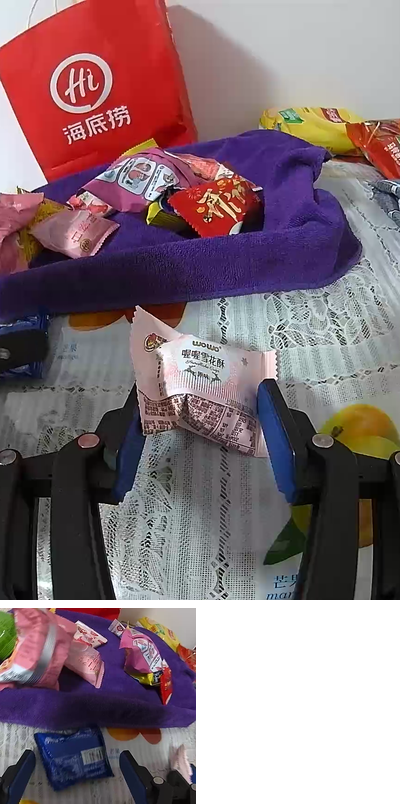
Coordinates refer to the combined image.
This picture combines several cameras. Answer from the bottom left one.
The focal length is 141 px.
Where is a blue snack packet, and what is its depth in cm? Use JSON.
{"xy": [74, 757], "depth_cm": 11.3}
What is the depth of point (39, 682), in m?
0.107
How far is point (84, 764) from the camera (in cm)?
11.3
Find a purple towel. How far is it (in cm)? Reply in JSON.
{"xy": [56, 703], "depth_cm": 11.1}
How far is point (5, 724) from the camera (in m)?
0.126
